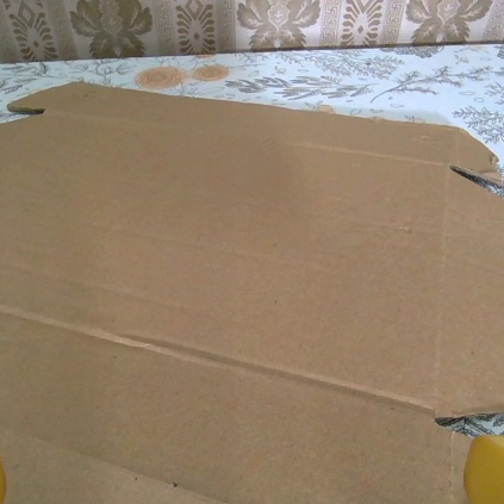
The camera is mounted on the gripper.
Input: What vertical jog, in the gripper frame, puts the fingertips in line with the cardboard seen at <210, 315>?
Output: Down: 3.0 centimetres.
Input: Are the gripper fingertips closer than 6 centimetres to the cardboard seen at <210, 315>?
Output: No.
